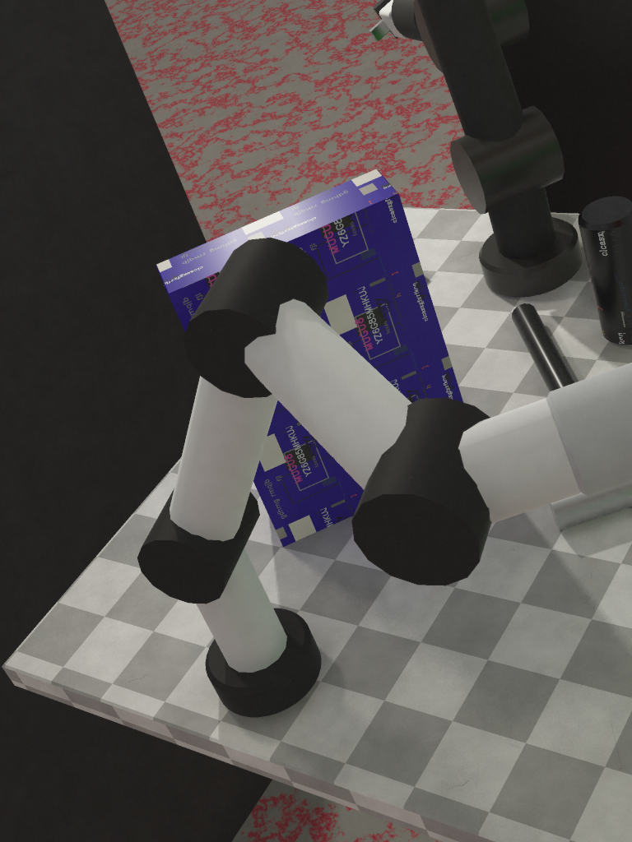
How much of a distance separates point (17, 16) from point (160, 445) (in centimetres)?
59.0

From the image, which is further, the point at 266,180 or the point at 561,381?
the point at 266,180

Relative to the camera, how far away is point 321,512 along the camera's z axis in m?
1.13

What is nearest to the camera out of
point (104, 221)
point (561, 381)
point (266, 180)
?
point (561, 381)

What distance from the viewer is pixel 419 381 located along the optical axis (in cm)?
108.5

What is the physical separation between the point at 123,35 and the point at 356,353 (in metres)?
4.78

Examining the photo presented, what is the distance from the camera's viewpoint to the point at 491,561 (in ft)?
3.44

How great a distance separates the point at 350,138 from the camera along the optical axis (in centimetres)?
382.1

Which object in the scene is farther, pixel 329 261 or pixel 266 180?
pixel 266 180

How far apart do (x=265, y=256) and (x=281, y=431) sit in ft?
1.08

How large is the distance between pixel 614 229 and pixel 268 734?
1.712 ft

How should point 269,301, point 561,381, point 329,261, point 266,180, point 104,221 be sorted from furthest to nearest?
point 266,180 > point 104,221 > point 561,381 > point 329,261 > point 269,301

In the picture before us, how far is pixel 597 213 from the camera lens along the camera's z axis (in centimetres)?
114.6

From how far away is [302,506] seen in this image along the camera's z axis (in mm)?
1120

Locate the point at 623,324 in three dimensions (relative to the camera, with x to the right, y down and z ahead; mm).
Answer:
(282, -89, 1189)

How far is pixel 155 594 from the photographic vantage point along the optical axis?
45.00 inches

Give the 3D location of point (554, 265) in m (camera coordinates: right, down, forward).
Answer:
(0.238, -0.156, 1.294)

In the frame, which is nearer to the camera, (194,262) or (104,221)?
(194,262)

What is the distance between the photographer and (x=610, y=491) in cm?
103.2

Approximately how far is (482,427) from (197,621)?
1.686 ft

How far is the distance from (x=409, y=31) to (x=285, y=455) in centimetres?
51.7

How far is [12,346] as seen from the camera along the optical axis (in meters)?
1.54

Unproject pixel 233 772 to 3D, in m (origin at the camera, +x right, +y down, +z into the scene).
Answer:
(-0.128, 0.544, 2.005)
